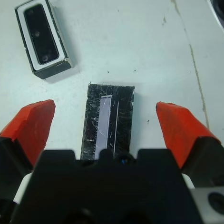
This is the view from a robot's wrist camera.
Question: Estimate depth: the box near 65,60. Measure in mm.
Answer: roughly 183 millimetres

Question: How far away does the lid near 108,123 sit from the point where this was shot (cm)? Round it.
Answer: roughly 16 centimetres

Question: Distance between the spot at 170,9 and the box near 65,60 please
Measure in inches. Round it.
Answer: roughly 6 inches

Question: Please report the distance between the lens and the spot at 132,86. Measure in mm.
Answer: roughly 163 millimetres

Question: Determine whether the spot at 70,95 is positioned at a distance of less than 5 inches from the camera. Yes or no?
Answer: no

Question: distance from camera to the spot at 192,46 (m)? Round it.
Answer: roughly 0.19 metres

